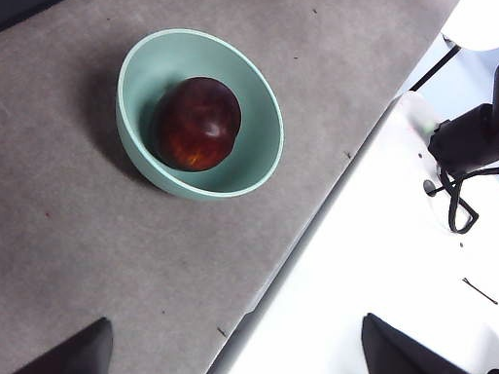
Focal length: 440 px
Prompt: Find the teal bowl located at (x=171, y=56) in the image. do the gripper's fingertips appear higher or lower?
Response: Lower.

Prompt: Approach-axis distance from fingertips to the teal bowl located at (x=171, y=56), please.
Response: 23.2 cm.

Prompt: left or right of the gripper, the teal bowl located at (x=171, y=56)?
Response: Left.

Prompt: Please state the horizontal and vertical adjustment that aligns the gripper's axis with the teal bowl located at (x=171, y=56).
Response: 4.9 cm left and 7.1 cm up.

